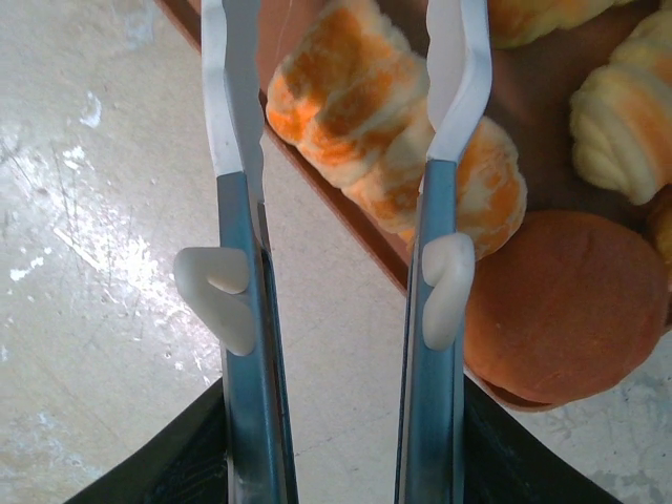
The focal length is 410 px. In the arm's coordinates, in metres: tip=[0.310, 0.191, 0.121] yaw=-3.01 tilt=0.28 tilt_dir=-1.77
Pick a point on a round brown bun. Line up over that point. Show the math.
Round brown bun: at (568, 305)
Going straight down, the gripper lands at: (323, 265)
Offset right in the picture ≈ 0.096 m
Offset up in the picture ≈ -0.007 m
Picture right, in the arm's axes = (cos(yaw), sin(yaw)) = (cos(-3.01), sin(-3.01)) = (-0.991, -0.131)
Picture up, in the arm's axes = (-sin(yaw), cos(yaw)) = (0.131, -0.991)
Move = offset right × picture right + offset up × picture up = 0.096 × (-0.991, -0.131) + (-0.007) × (0.131, -0.991) = (-0.096, -0.006) m
Goal = tip + move = (0.310, 0.191) + (-0.096, -0.006) = (0.214, 0.185) m
Length of the move = √((-0.096)² + (-0.006)²) = 0.096 m
Lined up already (within 0.02 m)? 0.096 ≥ 0.02, so no
